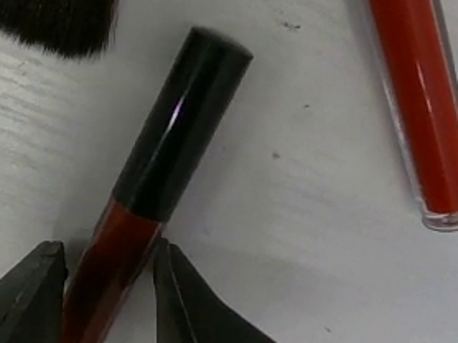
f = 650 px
Please tell me how long the black cap near (x=210, y=68) is. Answer in a sentence.
Answer: Measured end to end, the black cap near (x=210, y=68) is approximately 3.9 cm.
Please work out how wide the black cap near (x=210, y=68) is. Answer in a sentence.
Answer: For the black cap near (x=210, y=68), the width is 1.3 cm.
